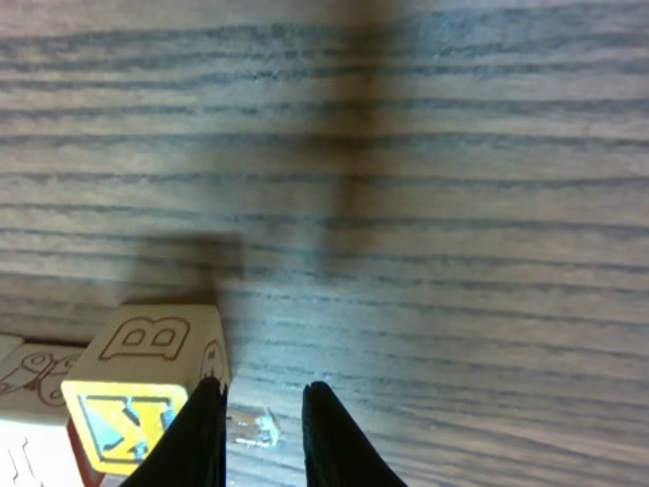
[request] Quick one: the spot at pixel column 414, row 430 nearer the lens than the spot at pixel column 310, row 27? Reply YES or NO.
[reply] NO.
[request] How far into the scene is the spot at pixel column 559, row 346, counting from the camera? Answer in centimetres. Leave out the unit.
[reply] 12.0
[request] If you stretched a string from the spot at pixel column 414, row 430 straight to the spot at pixel column 550, row 226, how long would it be? Answer in centimetres. Leave out the unit.
[reply] 7.2
[request] Find the distance between the spot at pixel column 152, row 355 and the camera. Answer in centimetres. Leave out the unit.
[reply] 9.9
[request] does the spot at pixel column 214, row 81 sit further than 4.5 cm away from the lens
Reply YES or NO.
[reply] YES.
